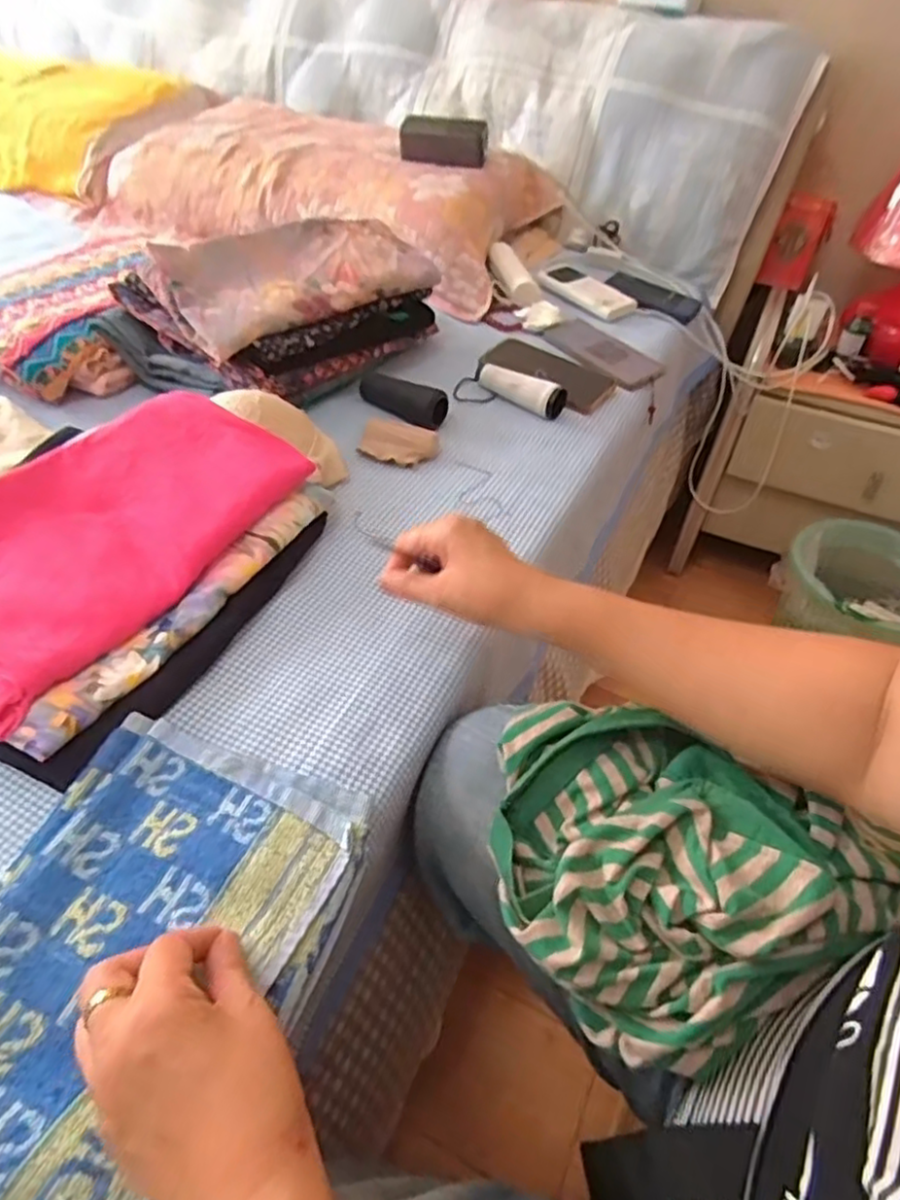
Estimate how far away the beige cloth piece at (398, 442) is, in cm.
70.6
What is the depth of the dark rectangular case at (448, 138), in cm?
101.3
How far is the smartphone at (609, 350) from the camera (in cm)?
89.1
